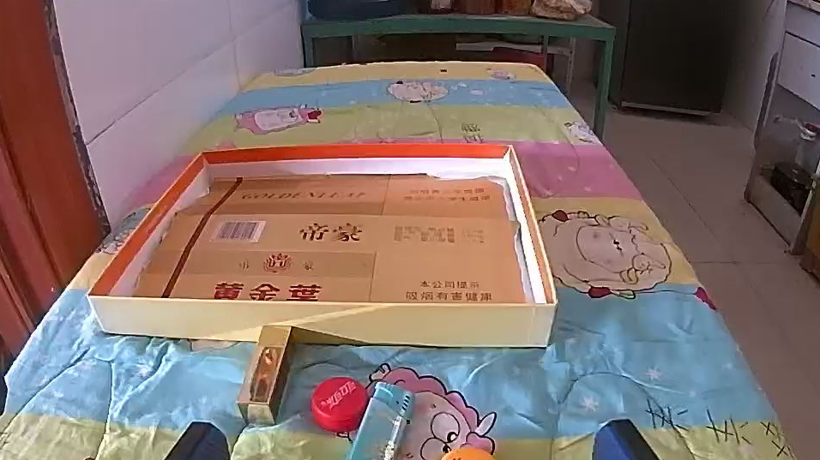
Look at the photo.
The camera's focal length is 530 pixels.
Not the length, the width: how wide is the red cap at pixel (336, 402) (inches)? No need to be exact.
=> 1 inch.
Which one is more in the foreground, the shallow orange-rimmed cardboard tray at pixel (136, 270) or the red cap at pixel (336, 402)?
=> The red cap.
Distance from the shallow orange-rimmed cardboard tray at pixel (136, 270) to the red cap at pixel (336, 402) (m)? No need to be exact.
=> 0.21 meters.
